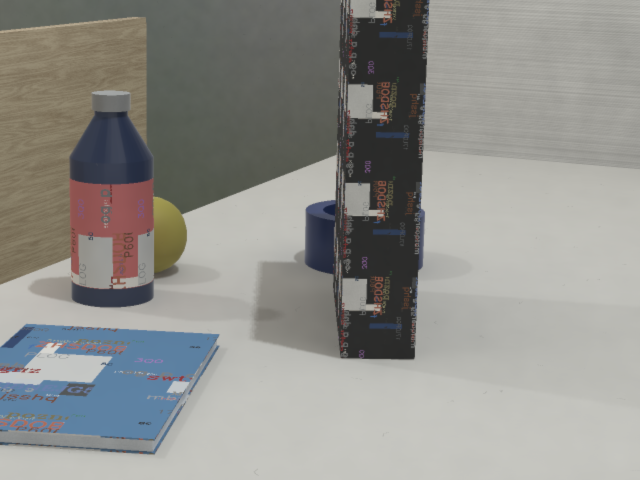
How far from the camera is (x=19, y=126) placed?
5.737 feet

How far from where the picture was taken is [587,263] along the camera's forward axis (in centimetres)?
126.1

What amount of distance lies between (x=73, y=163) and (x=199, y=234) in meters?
0.286

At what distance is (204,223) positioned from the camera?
138.9 cm

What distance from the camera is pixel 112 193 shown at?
106.0 cm

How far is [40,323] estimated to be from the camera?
3.390 feet

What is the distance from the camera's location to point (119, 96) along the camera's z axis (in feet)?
3.488

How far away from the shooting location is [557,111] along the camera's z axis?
1794mm

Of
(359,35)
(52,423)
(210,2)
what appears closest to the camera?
(52,423)

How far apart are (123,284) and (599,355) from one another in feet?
1.209

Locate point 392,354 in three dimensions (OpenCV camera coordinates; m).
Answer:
(0.051, 0.080, 0.967)

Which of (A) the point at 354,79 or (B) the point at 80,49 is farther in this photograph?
(B) the point at 80,49

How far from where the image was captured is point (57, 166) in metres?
1.840

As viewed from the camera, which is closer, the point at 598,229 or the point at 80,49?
the point at 598,229

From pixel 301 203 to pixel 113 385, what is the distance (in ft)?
2.137

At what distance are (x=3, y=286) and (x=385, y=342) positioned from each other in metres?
0.352

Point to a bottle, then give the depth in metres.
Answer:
(111,209), 1.062 metres

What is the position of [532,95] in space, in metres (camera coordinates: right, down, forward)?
(0.278, -0.189, 1.802)
